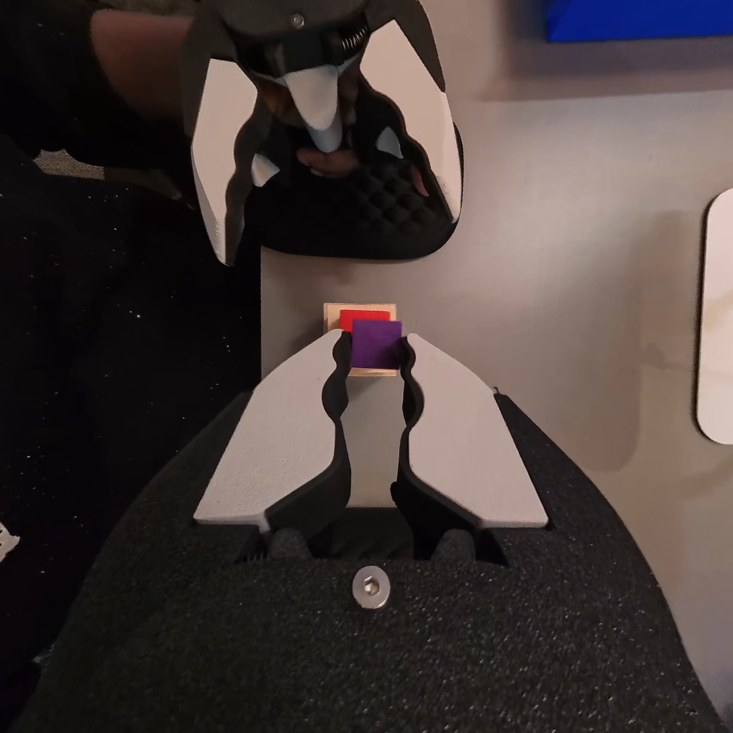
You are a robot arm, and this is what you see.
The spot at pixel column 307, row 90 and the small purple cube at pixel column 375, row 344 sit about 14.8 cm from each other.
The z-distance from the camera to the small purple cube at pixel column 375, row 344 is 13.3 cm.
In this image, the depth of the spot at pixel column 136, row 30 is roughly 22.6 cm.
